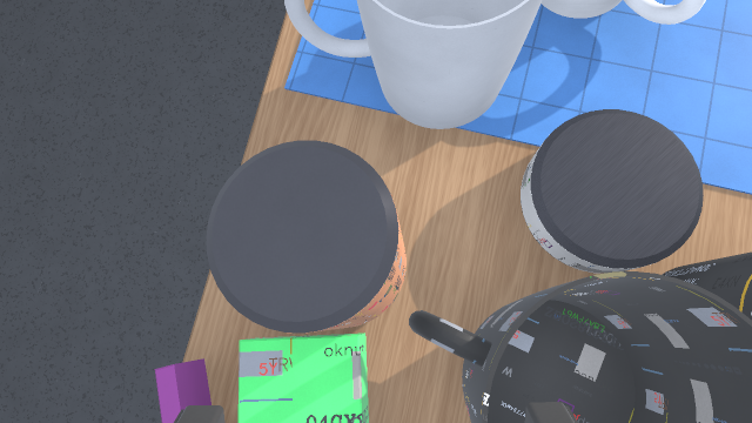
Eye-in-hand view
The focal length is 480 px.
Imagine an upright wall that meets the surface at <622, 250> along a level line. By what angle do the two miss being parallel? 90 deg.
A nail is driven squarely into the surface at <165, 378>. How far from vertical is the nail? 0 deg.
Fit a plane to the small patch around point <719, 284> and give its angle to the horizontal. 90 deg.
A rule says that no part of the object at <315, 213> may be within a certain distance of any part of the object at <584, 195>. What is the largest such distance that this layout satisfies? 7.0 centimetres.
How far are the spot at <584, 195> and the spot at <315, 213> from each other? 14.4 centimetres.
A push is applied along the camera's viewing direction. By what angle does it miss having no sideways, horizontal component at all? 13 deg.
